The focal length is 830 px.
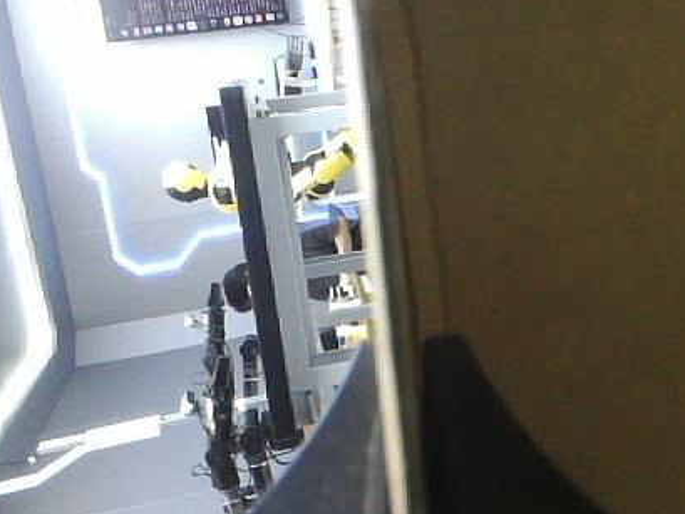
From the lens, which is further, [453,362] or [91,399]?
[91,399]

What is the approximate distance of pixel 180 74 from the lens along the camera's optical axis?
464.4 cm

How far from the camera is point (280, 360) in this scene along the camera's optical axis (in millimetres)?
1891

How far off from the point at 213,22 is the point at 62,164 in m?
1.149

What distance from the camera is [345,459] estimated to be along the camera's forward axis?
0.087 metres

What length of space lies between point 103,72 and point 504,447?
482.0 centimetres

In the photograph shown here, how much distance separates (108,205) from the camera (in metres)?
4.806

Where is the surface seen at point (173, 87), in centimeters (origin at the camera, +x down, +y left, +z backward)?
(-95.0, 94.4, -466.1)

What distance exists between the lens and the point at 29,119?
4.625 m

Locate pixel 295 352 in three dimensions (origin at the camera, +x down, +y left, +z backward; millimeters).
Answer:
(212, 103, -1892)

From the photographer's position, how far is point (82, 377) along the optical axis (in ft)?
15.917

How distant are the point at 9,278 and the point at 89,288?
1.915 ft

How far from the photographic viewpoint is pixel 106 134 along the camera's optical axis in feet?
15.405

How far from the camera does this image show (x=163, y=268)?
4931 mm

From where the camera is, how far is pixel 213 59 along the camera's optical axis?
4.639 meters

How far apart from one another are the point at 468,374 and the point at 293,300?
1761 millimetres

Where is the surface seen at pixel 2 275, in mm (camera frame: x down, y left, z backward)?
(82, 1699, -4364)

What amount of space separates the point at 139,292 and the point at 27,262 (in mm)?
648

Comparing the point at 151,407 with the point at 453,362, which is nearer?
the point at 453,362

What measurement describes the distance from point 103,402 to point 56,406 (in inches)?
10.02
